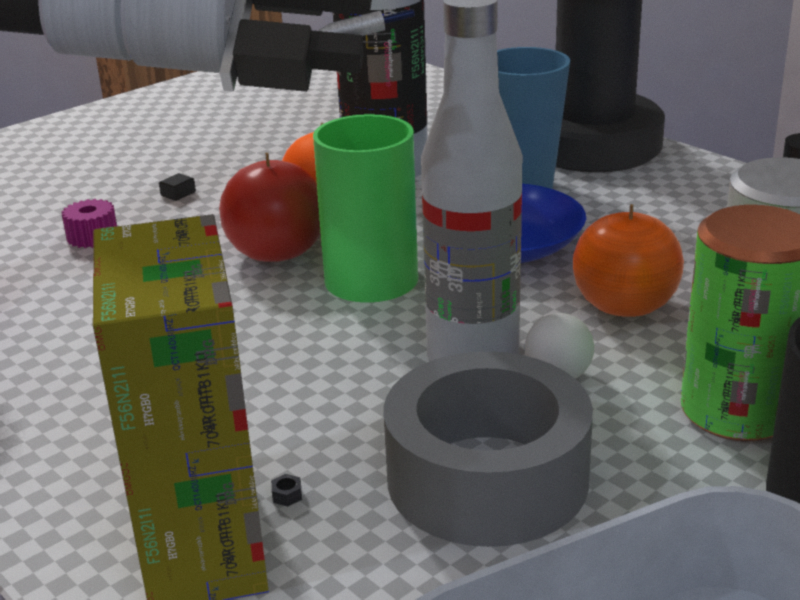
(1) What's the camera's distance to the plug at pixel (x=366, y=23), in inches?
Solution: 24.2 inches
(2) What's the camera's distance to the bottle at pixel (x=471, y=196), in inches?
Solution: 26.3 inches
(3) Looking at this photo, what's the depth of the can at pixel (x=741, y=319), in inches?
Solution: 24.5 inches
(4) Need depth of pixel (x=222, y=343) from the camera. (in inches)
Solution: 19.6 inches
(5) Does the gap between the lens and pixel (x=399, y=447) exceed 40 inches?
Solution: Nope
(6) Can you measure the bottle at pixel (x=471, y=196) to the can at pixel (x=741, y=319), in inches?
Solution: 6.5 inches
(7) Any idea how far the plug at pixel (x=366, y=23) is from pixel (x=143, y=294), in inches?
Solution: 8.1 inches
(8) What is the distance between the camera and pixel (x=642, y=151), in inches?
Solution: 39.2 inches
